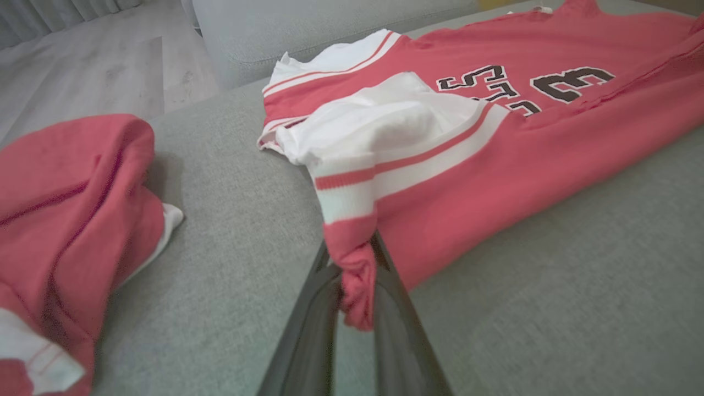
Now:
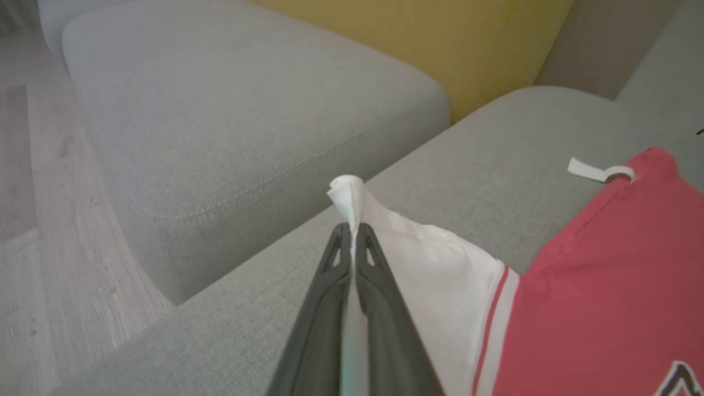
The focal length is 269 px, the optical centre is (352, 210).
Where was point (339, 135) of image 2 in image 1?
[371, 22]
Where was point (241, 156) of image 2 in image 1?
[298, 29]
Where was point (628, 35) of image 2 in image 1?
out of view
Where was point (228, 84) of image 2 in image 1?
out of view
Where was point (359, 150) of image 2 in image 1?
hidden
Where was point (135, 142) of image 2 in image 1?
[235, 25]
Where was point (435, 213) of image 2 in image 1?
[409, 35]
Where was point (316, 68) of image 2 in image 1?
out of view
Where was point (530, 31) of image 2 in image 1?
out of view
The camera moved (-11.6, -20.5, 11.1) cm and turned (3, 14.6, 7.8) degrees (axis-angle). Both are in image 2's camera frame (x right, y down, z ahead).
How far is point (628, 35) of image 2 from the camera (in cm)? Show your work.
Match in image 1: out of view, so can't triangulate
Depth ≈ 51.9 cm
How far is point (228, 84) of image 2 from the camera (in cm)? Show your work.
Match in image 1: out of view, so can't triangulate
Depth ≈ 39.9 cm
